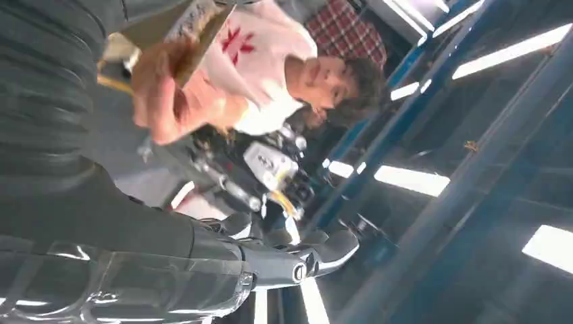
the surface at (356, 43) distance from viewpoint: 6.7 ft
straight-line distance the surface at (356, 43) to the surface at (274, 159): 3.3 ft
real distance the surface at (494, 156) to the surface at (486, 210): 1.5 ft
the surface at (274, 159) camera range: 6.8 ft
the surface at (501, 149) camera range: 7.2 ft
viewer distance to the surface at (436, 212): 7.3 ft
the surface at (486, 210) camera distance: 6.6 ft
